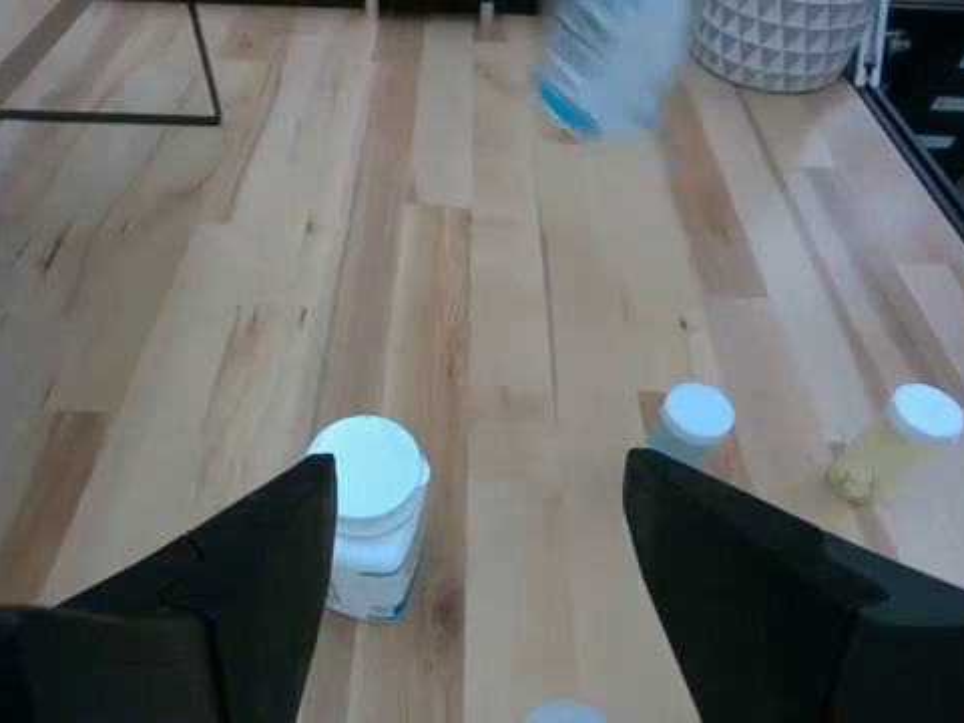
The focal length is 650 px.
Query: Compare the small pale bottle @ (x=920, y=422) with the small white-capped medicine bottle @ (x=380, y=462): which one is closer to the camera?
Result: The small white-capped medicine bottle
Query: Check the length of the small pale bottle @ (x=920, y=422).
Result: 2.6 inches
